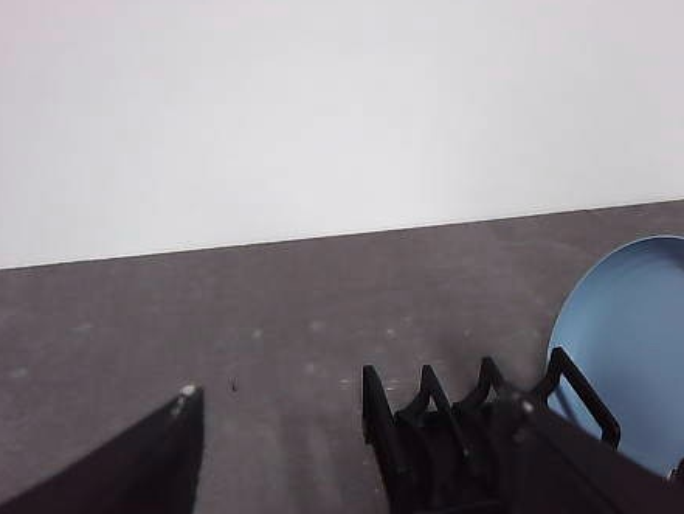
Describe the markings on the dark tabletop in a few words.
faint pale specks and smudges

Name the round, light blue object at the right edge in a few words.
a plate

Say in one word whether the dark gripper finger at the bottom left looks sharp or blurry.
blurry

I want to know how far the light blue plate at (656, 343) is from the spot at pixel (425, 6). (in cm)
46.2cm

